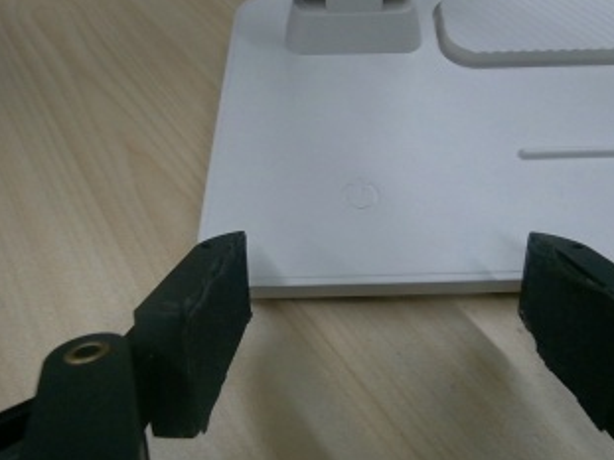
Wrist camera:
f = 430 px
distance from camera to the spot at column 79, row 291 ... 12.7cm
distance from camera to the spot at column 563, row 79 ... 14.9cm
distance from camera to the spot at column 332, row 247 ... 10.4cm
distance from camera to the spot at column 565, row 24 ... 15.8cm
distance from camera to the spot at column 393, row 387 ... 10.4cm
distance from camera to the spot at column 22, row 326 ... 12.3cm
